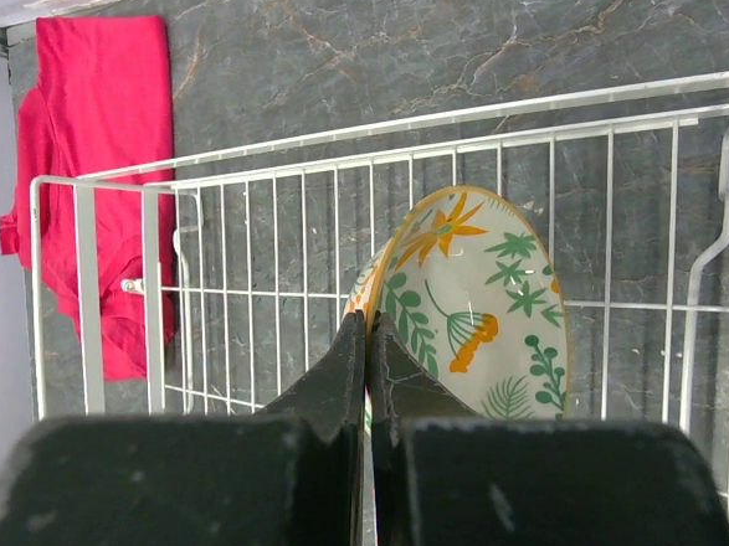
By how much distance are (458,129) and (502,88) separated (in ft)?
0.116

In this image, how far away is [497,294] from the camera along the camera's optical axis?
0.206 meters

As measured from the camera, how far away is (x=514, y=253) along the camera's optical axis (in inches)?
8.07

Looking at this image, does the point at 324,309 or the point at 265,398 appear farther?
the point at 265,398

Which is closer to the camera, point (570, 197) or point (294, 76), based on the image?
point (570, 197)

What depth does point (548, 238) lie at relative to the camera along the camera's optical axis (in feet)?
0.940

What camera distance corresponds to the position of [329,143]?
1.190ft

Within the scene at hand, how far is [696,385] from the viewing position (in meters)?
0.252

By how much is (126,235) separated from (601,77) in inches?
16.98

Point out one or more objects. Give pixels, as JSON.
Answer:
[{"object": "rack wires", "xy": [277, 286]}]

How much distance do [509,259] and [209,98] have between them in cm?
33.1

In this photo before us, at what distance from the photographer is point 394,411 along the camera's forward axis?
77 millimetres

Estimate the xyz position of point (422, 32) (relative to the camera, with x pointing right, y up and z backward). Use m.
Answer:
(0.039, 0.159, -0.319)

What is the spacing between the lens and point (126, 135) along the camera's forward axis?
1.569 ft

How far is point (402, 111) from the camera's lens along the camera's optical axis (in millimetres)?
330

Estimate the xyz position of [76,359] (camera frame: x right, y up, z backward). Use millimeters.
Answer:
(-339, -102, -574)

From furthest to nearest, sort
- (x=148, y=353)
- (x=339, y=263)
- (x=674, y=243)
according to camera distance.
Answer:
(x=148, y=353), (x=339, y=263), (x=674, y=243)

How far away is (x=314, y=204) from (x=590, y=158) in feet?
0.643
